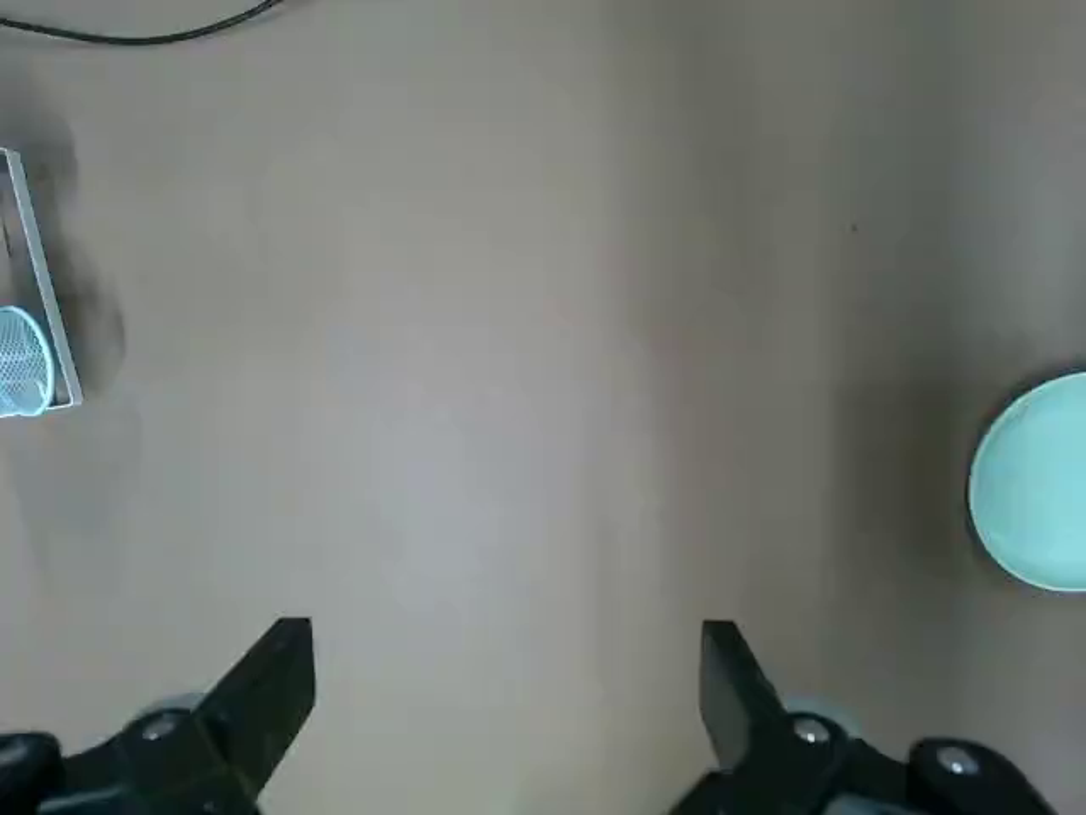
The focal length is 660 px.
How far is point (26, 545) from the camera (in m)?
0.63
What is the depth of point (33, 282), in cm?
58.6
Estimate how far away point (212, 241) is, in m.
0.59
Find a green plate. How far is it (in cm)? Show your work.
Pixel: (1034, 484)
Edges: (1025, 384), (1025, 583)
Apparent size = 583 - 384 = 199 px
True size: about 18.3 cm
Distance from the camera = focal length * true size / apparent size = 660 * 18.3 / 199 = 60.7 cm
